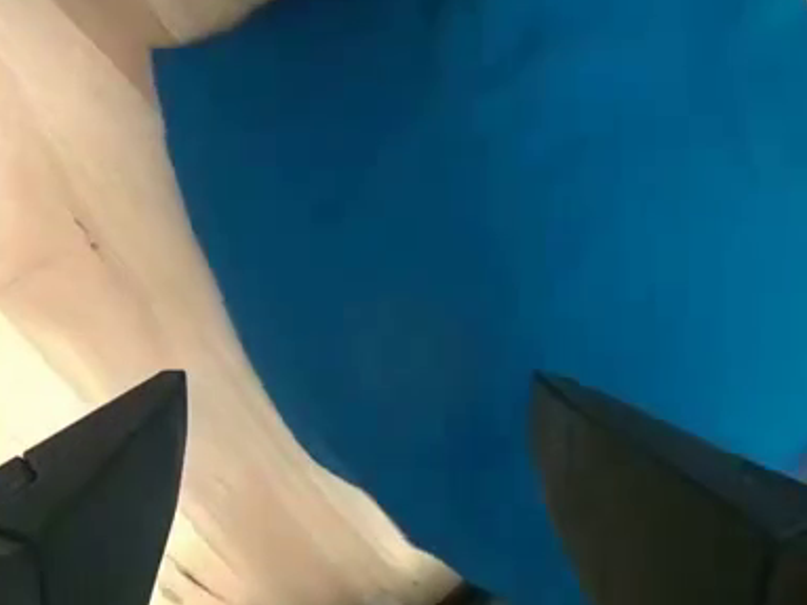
For alignment with the cloth @ (466, 129), is a rightward move of the end effector required?
(1) Yes
(2) No
(1) Yes
How far in front of the end effector tip, along its axis, is the cloth @ (466, 129)?
(1) 0.165m
(2) 0.317m
(3) 0.086m
(3) 0.086m
Per the end effector's camera, does it need to go up or down to point at the cloth @ (466, 129)?
(1) up
(2) down
(1) up
